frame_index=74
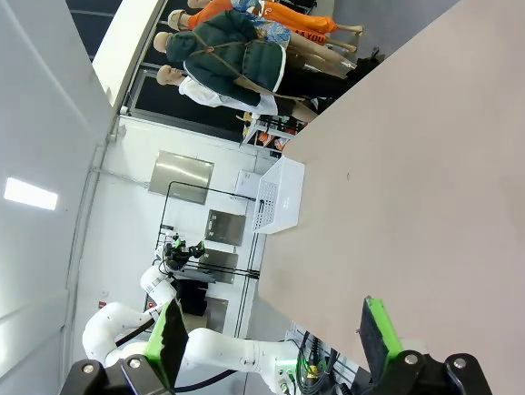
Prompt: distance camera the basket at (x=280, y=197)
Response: 3 feet

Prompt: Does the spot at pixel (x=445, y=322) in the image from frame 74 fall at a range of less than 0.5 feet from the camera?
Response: no

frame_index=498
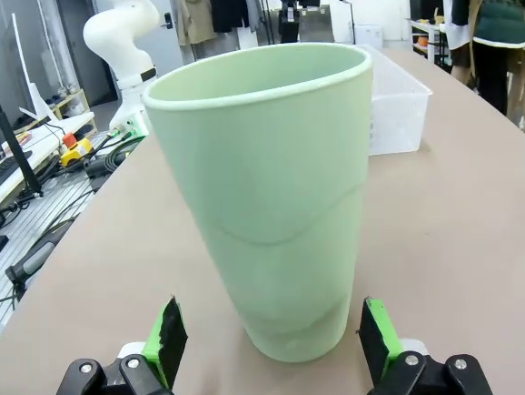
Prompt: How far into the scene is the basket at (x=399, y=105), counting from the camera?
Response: 1 foot

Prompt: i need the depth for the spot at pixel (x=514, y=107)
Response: 5 feet

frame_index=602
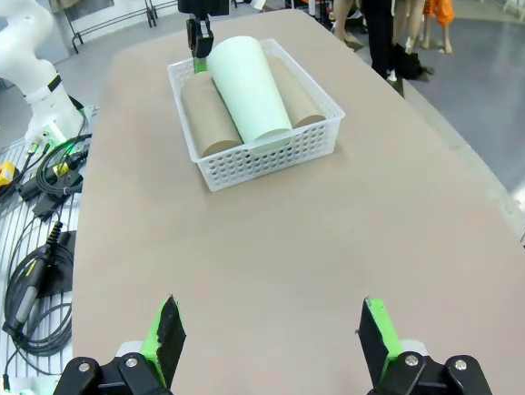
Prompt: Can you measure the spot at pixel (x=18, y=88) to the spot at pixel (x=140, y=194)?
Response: 13 feet

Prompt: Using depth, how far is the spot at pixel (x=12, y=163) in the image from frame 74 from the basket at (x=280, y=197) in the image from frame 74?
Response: 7 feet

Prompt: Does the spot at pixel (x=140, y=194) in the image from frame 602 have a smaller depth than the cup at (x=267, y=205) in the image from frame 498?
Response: no

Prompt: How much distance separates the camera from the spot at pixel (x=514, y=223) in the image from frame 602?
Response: 4 feet

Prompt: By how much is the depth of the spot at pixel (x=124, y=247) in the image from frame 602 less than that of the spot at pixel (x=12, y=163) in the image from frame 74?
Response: 5 feet

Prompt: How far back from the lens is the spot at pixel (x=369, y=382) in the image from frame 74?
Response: 2 feet

